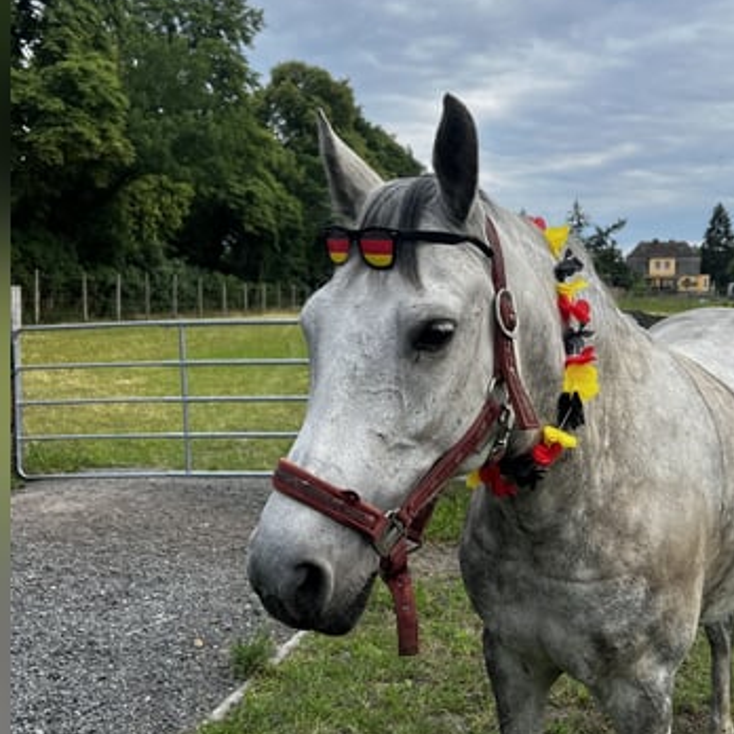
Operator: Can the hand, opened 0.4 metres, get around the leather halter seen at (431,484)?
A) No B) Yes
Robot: B
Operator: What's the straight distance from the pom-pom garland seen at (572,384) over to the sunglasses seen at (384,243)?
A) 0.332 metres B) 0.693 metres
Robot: A
